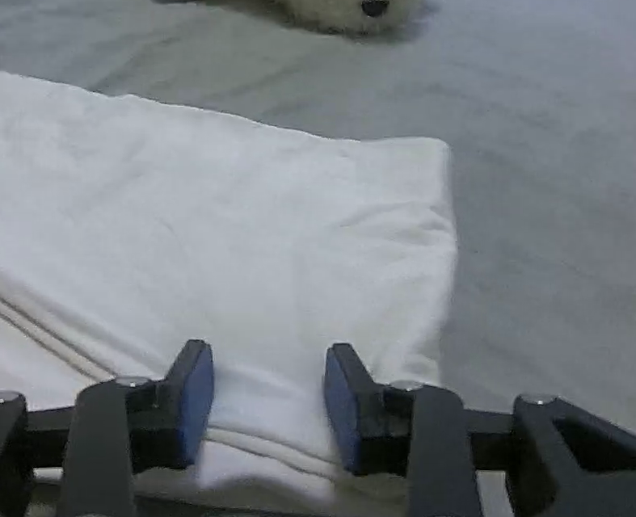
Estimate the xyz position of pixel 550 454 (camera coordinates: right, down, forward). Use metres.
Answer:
(0.032, 0.027, 0.074)

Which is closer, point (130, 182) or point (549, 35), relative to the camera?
point (130, 182)

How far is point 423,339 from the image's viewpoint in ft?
0.526

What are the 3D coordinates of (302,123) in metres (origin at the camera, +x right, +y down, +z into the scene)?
(-0.007, -0.063, 0.277)

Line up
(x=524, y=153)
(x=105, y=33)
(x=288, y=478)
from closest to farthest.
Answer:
1. (x=288, y=478)
2. (x=524, y=153)
3. (x=105, y=33)

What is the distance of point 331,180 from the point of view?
0.707ft

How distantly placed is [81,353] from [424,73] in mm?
277

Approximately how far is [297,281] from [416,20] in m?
0.314

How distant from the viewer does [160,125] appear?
8.87 inches

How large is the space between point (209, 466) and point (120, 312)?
0.168ft

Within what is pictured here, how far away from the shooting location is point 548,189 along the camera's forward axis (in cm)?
26.1

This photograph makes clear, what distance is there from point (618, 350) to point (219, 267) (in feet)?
0.451

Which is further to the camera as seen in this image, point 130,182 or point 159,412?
point 130,182

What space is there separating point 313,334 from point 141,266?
0.179 feet

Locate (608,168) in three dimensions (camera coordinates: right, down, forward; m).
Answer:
(0.154, -0.045, 0.287)

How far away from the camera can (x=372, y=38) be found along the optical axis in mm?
383

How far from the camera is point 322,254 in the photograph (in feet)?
0.642

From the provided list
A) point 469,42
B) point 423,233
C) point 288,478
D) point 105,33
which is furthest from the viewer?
point 469,42

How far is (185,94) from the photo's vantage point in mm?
286

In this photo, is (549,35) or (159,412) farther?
(549,35)

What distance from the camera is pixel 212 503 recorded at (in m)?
0.123

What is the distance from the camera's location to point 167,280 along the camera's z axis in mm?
168

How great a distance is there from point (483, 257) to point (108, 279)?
132mm
